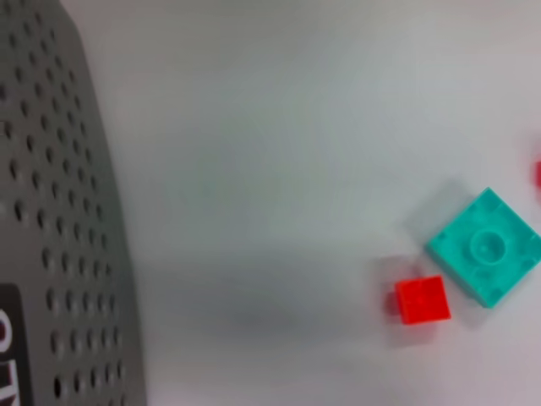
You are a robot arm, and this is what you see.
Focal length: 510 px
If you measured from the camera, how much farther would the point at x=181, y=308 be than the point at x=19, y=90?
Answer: About 6.3 cm.
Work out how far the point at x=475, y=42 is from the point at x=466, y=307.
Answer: About 10.8 cm.
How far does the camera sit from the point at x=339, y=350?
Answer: About 19.4 cm.
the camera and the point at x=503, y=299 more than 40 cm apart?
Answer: No.
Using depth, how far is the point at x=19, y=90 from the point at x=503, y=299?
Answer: About 17.6 cm.
